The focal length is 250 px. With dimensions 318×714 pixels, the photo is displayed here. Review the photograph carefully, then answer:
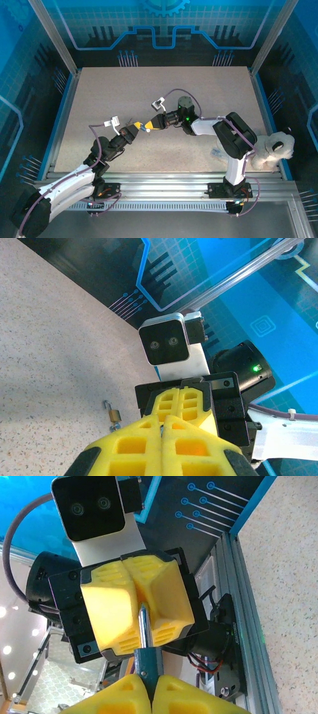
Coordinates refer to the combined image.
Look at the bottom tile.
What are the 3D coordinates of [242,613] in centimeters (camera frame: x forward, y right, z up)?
(42.3, 13.9, -3.2)

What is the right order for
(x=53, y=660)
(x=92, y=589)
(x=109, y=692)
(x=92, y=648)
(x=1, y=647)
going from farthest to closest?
(x=1, y=647) → (x=53, y=660) → (x=92, y=648) → (x=92, y=589) → (x=109, y=692)

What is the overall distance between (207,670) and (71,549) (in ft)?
1.714

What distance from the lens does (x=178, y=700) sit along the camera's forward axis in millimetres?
71

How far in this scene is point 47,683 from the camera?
11.196 feet

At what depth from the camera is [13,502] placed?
2.066 ft

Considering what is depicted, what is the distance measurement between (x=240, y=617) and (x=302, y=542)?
5.69 inches

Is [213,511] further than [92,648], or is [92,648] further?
[213,511]

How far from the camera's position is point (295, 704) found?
0.268m

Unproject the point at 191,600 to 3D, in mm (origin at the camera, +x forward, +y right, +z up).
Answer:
(179, 23, -4)

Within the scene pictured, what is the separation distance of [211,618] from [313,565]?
0.758 feet

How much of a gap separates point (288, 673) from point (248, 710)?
0.084m

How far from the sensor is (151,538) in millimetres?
668

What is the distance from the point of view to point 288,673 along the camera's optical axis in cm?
29.0

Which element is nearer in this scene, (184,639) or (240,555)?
(184,639)

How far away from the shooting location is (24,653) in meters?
4.298

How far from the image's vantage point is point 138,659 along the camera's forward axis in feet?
0.297

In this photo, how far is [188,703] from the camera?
7.1 centimetres

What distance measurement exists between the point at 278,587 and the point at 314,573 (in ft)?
0.197

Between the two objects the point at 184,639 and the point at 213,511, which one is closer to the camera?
the point at 184,639

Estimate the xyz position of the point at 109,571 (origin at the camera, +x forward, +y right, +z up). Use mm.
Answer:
(135, -27, 13)

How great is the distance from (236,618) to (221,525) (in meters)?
0.291

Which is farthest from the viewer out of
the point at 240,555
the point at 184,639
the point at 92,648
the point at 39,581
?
the point at 240,555
